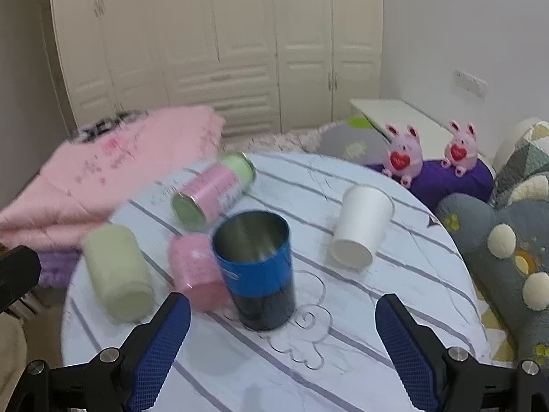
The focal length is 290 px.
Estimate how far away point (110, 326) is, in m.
0.273
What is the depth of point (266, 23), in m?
1.554
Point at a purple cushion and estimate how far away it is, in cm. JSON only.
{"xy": [436, 183], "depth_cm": 73.6}
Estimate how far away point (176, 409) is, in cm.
20.7
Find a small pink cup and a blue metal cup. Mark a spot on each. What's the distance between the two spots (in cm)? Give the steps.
Small pink cup: pixel (198, 278), depth ≈ 27.0 cm
Blue metal cup: pixel (252, 247), depth ≈ 24.9 cm
Gap in the image plane ≈ 6.6 cm
Depth gap = 27.0 - 24.9 = 2.1 cm
Total distance = √(gap in the image plane² + depth gap²) = √(6.6² + 2.1²) = 6.9 cm
